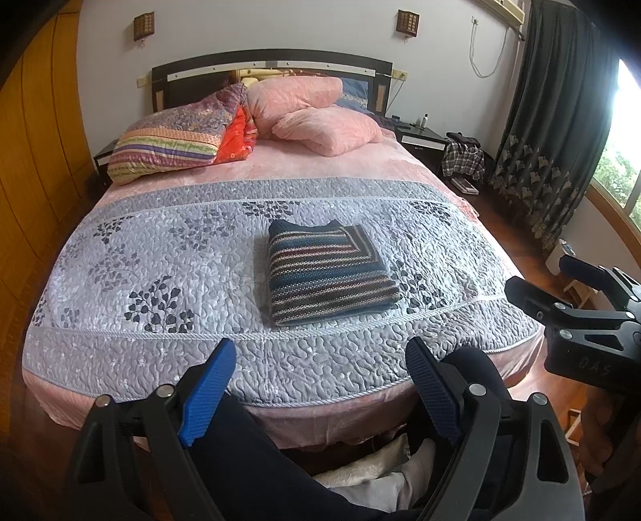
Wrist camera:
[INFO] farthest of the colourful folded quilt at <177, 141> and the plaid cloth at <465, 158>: The plaid cloth
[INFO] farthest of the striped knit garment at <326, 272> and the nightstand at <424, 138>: The nightstand
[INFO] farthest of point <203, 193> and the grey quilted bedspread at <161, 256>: Point <203, 193>
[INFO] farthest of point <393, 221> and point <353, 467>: Point <393, 221>
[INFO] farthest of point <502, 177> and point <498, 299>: Point <502, 177>
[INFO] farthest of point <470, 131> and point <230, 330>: Point <470, 131>
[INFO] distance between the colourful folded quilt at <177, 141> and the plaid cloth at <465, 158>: 2389mm
